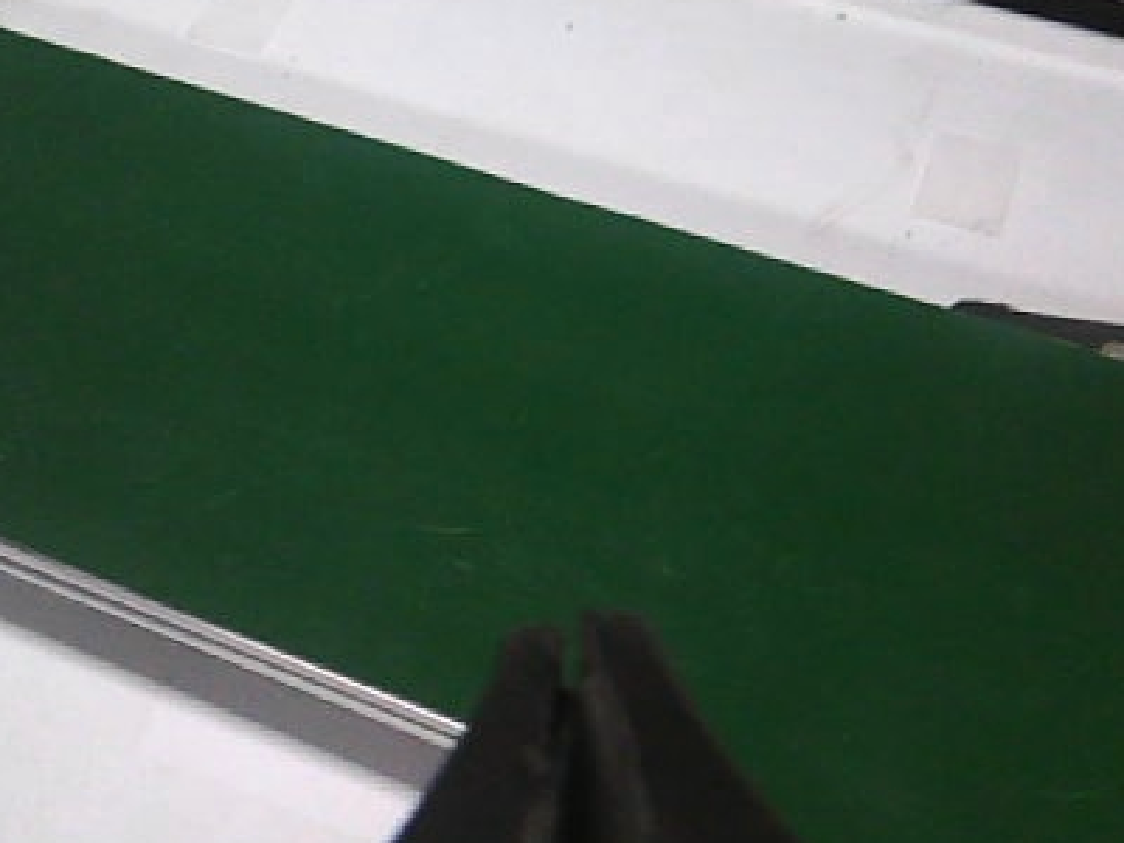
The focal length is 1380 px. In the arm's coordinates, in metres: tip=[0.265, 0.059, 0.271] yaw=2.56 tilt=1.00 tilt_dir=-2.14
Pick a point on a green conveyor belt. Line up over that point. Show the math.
Green conveyor belt: pixel (1038, 616)
Going straight down, the gripper lands: below the image
Offset right in the image ≈ 0.099 m
Offset up in the image ≈ 0.095 m
Image right, in the arm's axes = (cos(yaw), sin(yaw)) = (cos(2.56), sin(2.56)) = (-0.836, 0.549)
Image up, in the arm's axes = (-sin(yaw), cos(yaw)) = (-0.549, -0.836)
Move = offset right * image right + offset up * image up = 0.099 * (-0.836, 0.549) + 0.095 * (-0.549, -0.836) = (-0.135, -0.025) m
Target = tip + move = (0.265, 0.059) + (-0.135, -0.025) = (0.130, 0.034) m
Distance to move = sqrt((-0.135)^2 + (-0.025)^2) = 0.137 m
Lined up already (within 0.02 m)? 0.137 >= 0.02, so no
